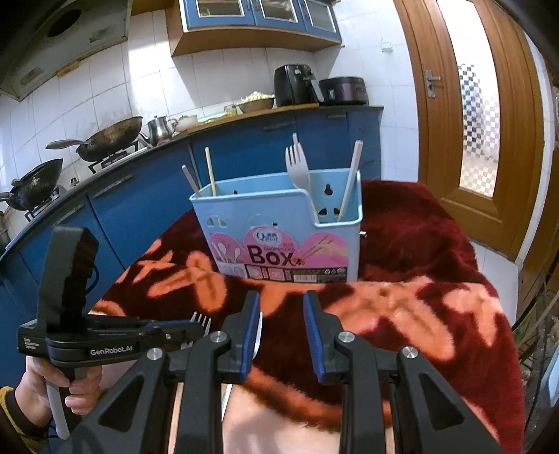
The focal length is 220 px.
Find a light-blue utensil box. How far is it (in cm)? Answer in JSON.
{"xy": [261, 231], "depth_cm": 21.9}
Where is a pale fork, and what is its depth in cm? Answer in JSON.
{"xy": [206, 320], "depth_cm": 20.9}
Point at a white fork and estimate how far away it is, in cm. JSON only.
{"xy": [296, 163], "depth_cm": 22.8}
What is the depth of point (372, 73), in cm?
100.4
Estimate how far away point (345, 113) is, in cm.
97.2
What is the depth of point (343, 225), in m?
0.196
